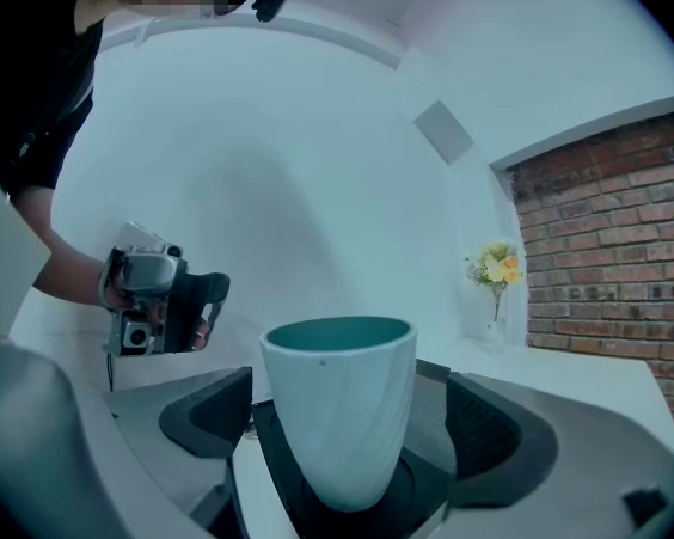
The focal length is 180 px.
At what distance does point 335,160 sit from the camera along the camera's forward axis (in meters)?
0.432

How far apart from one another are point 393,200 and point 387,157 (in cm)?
14.9

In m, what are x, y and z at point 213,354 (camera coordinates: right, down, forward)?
(-0.250, 0.167, 0.301)

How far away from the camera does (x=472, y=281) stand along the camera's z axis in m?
0.432

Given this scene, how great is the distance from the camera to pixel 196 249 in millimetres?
311

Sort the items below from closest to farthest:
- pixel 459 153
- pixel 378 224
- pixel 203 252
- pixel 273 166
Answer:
pixel 203 252 < pixel 273 166 < pixel 378 224 < pixel 459 153

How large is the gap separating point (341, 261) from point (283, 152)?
29.9cm

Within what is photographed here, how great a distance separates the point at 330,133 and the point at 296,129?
0.303ft

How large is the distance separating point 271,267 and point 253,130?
1.135 ft

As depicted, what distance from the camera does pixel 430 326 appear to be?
0.494 m

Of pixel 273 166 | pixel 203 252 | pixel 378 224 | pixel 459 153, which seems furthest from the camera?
pixel 459 153

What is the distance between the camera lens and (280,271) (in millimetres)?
365

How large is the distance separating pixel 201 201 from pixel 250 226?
123mm

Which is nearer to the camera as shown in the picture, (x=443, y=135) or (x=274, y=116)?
(x=274, y=116)

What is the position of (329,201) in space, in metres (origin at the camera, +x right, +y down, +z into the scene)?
(-0.019, -0.162, 0.417)

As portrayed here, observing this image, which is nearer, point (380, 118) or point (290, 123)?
point (290, 123)

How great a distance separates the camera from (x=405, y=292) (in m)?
0.470

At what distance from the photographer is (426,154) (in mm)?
562

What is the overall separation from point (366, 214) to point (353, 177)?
0.106 m

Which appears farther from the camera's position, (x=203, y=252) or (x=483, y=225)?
(x=483, y=225)

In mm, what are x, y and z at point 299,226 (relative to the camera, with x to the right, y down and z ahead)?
(-83, -94, 387)

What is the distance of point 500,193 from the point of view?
0.483 m

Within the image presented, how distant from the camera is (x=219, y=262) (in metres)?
0.325
